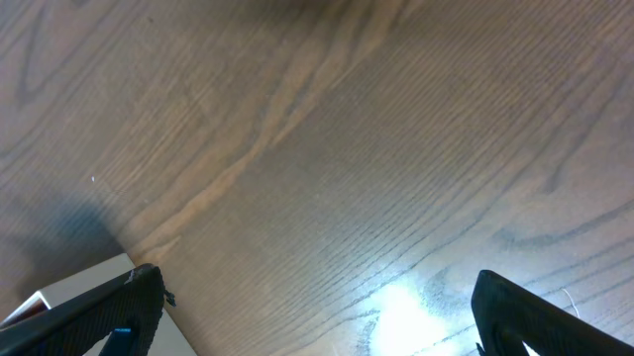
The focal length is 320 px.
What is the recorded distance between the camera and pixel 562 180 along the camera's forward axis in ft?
0.808

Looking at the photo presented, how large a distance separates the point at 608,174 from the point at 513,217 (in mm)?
71

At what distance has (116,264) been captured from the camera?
1.114 feet

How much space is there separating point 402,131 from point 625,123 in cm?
15.7

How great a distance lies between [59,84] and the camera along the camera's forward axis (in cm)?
35.0

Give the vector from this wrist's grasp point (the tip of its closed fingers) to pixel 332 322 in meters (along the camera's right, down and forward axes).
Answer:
(0.018, 0.106, 0.212)

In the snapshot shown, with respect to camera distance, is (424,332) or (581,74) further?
(424,332)

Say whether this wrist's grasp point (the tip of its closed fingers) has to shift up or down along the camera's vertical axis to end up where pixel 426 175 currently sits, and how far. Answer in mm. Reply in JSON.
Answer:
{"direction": "up", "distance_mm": 36}

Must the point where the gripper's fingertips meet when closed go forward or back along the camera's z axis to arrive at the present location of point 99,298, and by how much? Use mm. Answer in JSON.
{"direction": "back", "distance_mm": 21}

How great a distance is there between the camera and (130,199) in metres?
0.346

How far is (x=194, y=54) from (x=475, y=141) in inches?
10.46

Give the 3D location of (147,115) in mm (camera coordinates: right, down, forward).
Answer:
(-171, -63, 328)

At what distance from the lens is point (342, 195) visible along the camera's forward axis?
0.290 m

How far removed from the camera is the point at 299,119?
29.1 centimetres

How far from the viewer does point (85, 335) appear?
68 millimetres

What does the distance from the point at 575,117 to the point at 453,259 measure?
143 mm

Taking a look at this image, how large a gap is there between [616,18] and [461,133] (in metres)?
0.127

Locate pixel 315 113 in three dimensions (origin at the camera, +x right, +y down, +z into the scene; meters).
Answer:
(0.001, -0.056, 0.286)

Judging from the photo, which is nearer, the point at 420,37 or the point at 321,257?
the point at 420,37

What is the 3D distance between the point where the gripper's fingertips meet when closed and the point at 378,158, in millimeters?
198

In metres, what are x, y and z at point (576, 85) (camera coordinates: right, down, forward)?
(0.195, -0.068, 0.236)

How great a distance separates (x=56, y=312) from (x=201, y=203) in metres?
0.265

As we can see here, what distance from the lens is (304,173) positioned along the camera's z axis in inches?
11.64

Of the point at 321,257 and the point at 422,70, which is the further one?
the point at 321,257

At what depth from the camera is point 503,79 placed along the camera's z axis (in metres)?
0.247
